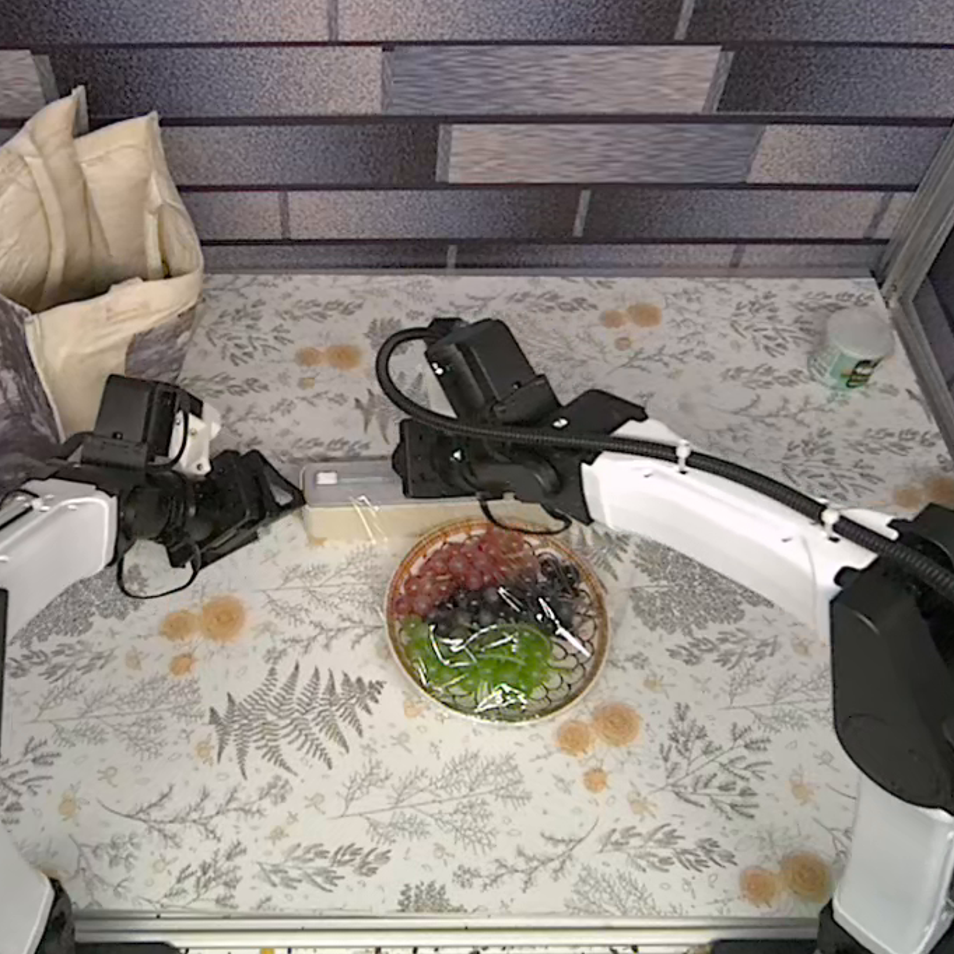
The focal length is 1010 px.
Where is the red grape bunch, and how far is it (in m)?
(453, 565), 0.931 m
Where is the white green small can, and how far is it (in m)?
(859, 337), 1.086 m
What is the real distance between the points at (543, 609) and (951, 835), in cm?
38.3
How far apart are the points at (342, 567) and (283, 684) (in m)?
0.129
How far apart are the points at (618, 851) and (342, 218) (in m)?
0.733
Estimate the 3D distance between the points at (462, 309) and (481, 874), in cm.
62.0
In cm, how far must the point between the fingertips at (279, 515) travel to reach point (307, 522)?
6.2
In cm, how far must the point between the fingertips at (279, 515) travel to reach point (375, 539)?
9.4
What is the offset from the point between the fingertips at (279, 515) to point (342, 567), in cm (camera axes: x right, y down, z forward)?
5.7, 5.8, 5.1
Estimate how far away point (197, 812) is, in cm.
84.3
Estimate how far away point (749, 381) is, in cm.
113.7
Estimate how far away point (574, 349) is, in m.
1.169
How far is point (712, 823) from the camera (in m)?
0.837
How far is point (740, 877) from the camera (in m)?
0.814
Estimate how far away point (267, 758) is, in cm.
87.2
